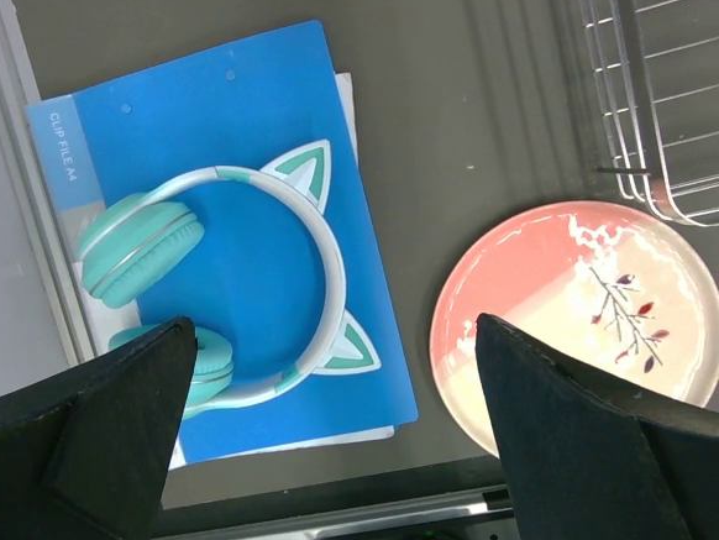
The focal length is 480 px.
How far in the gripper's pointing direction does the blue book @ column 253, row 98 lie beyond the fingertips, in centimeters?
24.5 centimeters
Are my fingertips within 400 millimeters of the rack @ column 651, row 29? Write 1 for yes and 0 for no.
1
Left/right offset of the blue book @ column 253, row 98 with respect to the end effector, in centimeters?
6.0 centimeters left
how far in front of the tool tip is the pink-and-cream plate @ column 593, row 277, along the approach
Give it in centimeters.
14.0 centimeters
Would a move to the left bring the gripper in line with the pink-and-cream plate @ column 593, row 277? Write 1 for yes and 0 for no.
0
